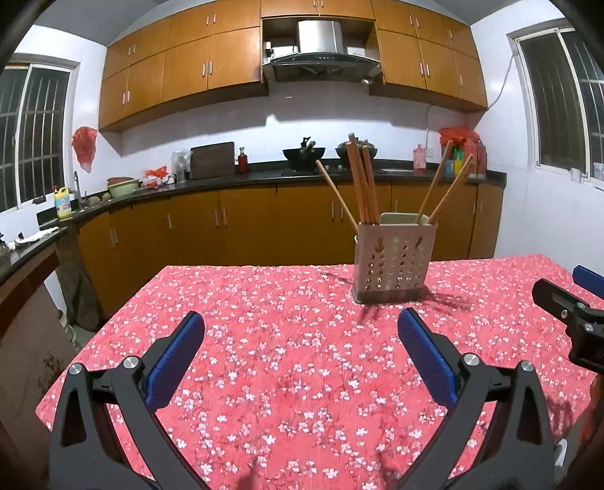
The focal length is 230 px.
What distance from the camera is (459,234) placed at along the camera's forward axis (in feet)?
5.101

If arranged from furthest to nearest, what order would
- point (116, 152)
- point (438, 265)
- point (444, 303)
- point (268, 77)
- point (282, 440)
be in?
1. point (116, 152)
2. point (268, 77)
3. point (438, 265)
4. point (444, 303)
5. point (282, 440)

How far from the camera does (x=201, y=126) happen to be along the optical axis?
1.761 metres

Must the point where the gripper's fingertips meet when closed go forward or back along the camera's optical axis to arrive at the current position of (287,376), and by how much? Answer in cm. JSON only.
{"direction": "forward", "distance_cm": 11.6}

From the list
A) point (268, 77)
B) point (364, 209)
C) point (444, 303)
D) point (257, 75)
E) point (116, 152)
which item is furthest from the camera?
point (116, 152)

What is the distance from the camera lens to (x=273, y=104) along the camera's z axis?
1.728 m

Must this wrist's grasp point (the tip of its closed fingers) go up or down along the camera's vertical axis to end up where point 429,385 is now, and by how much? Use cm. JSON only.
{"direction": "down", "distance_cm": 2.3}

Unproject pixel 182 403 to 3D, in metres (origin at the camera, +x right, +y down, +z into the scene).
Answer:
(-0.136, 0.181, 0.194)

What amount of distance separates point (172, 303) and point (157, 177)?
1.893 metres

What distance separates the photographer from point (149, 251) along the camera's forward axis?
5.071ft

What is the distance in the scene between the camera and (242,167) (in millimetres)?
1839

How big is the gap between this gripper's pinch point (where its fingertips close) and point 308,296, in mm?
292

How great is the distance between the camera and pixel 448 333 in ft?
0.935

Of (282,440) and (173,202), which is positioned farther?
(173,202)

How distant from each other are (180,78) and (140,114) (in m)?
0.497

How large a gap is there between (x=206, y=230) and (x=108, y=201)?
0.894 metres

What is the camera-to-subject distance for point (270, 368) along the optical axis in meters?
0.259

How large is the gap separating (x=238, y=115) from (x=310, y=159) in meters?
0.828

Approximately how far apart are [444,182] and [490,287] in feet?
4.381

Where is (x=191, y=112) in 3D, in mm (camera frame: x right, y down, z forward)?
(-1000, -1212, 1710)

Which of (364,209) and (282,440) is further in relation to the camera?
(364,209)

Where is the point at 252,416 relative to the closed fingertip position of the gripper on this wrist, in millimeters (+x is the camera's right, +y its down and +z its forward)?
(-50, 145, 60)

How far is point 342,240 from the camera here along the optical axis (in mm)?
1554

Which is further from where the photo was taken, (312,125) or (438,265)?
(312,125)

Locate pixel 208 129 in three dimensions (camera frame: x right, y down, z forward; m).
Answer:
(-0.825, -1.025, 1.777)

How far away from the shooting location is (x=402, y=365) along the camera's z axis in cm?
24.5

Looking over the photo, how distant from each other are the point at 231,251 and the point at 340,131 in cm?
132.6
